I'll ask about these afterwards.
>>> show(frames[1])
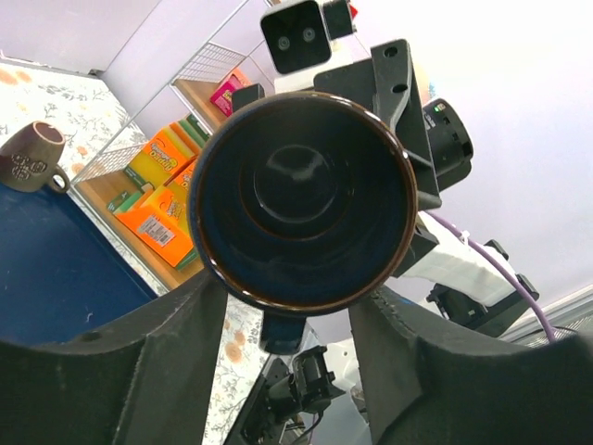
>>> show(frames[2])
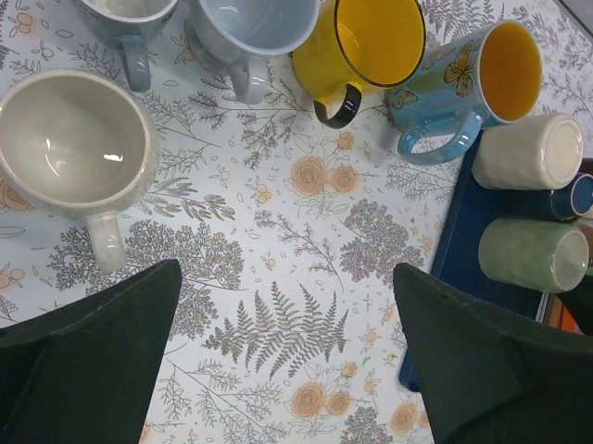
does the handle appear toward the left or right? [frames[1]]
left
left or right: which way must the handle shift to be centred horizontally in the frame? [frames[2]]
right
